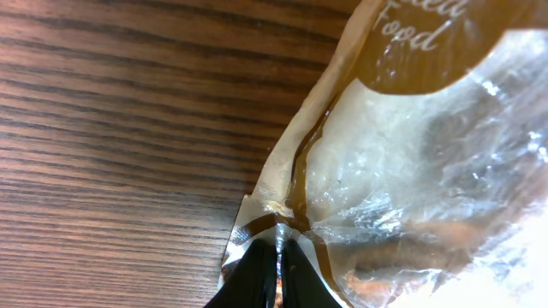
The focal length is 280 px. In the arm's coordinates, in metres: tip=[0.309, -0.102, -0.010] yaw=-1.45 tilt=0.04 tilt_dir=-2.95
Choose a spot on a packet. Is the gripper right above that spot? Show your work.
Packet: pixel (402, 184)
Spot straight below the gripper: (272, 253)
Gap right in the image: about 0.038 m
Gap up in the image: about 0.029 m
Image right, in the arm's axes = (cos(yaw), sin(yaw)) = (cos(-1.45), sin(-1.45)) = (0.121, -0.993)
Image up, in the arm's axes = (-sin(yaw), cos(yaw)) = (0.993, 0.121)
Move = gap right * image right + gap up * image up = 0.038 * (0.121, -0.993) + 0.029 * (0.993, 0.121) = (0.033, -0.034) m
New position = tip + move = (0.309, -0.102) + (0.033, -0.034) = (0.342, -0.136) m
Distance to move = sqrt(0.033^2 + (-0.034)^2) = 0.047 m
Lined up (within 0.02 m)? 0.047 >= 0.02, so no
